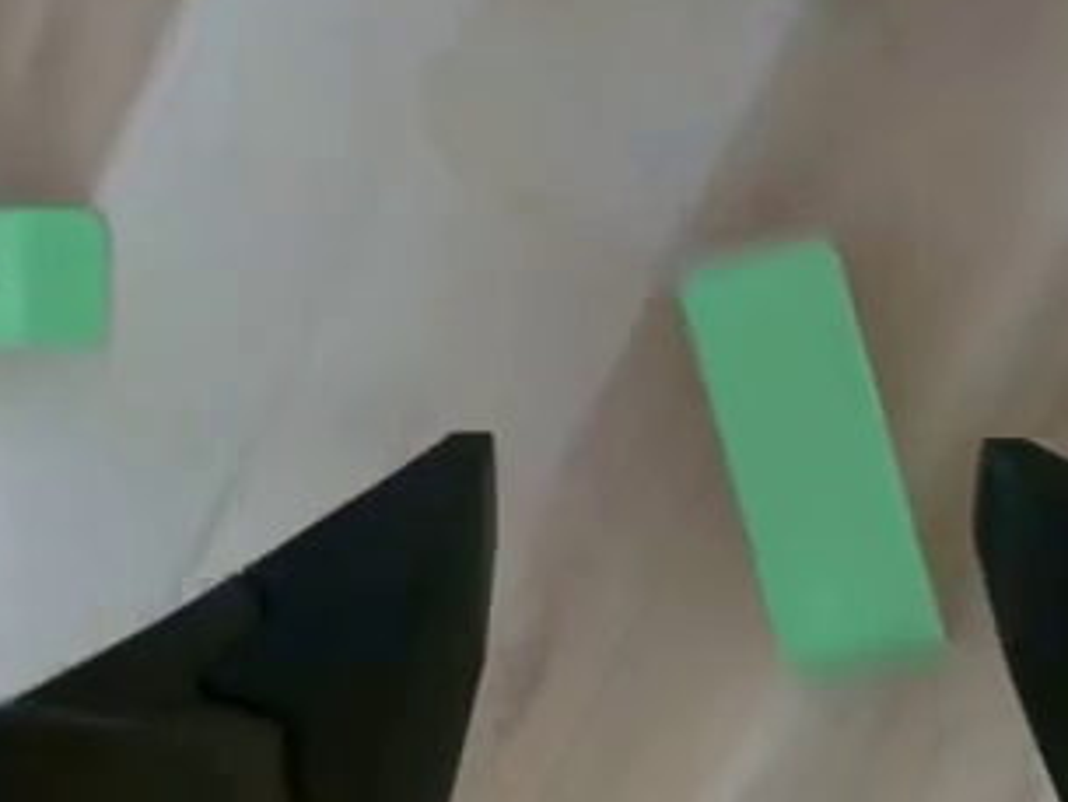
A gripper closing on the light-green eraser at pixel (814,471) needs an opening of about 20 millimetres.
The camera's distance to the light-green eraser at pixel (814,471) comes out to 143 millimetres.
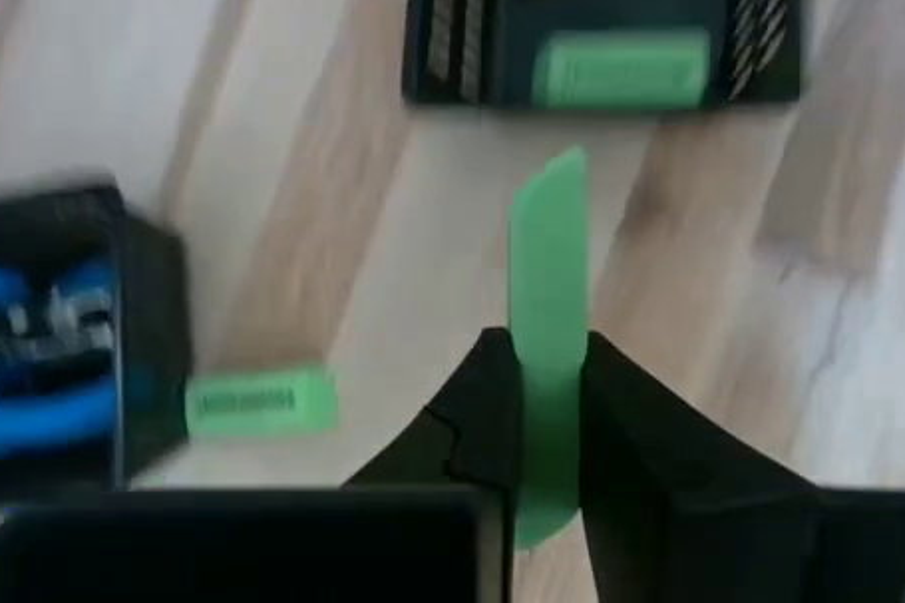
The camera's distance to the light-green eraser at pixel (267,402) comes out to 239 millimetres.
